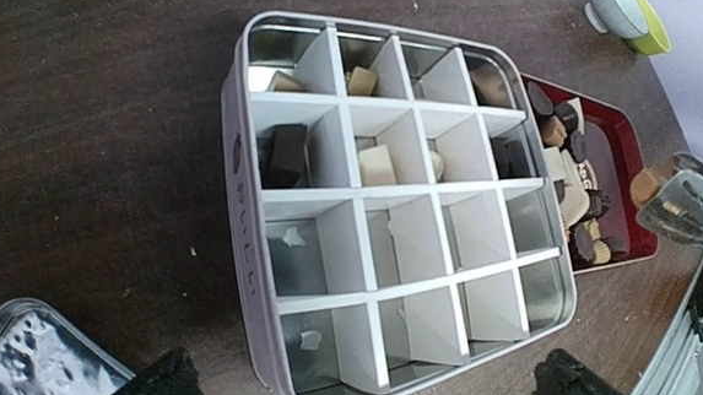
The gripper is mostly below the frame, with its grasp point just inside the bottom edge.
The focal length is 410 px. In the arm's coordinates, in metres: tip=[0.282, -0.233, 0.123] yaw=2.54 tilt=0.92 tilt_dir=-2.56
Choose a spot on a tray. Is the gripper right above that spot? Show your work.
Tray: pixel (379, 292)
Spot straight below the gripper: (264, 351)
Offset right in the image ~ 0.037 m
Offset up in the image ~ 0.029 m
Image right, in the arm's axes = (cos(yaw), sin(yaw)) = (cos(2.54), sin(2.54)) = (-0.824, 0.566)
Image up, in the arm's axes = (-sin(yaw), cos(yaw)) = (-0.566, -0.824)
Move = offset right * image right + offset up * image up = 0.037 * (-0.824, 0.566) + 0.029 * (-0.566, -0.824) = (-0.047, -0.003) m
Target = tip + move = (0.282, -0.233) + (-0.047, -0.003) = (0.235, -0.236) m
Distance to move = sqrt((-0.047)**2 + (-0.003)**2) = 0.047 m
Lined up (within 0.02 m)? 0.047 >= 0.02, so no
